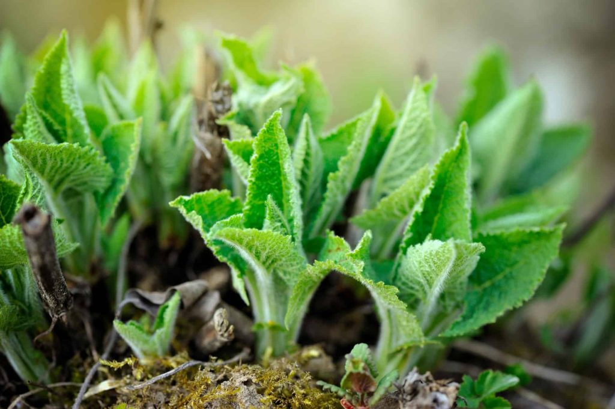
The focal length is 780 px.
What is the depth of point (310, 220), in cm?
32.3
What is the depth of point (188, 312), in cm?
32.7
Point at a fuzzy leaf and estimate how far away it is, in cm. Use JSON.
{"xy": [273, 179], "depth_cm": 29.4}
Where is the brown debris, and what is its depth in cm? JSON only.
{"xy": [45, 261], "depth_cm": 26.2}
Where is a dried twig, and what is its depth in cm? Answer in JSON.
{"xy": [188, 365], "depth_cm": 29.8}
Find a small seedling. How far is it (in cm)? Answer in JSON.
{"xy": [361, 381], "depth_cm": 27.6}
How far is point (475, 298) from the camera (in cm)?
32.1
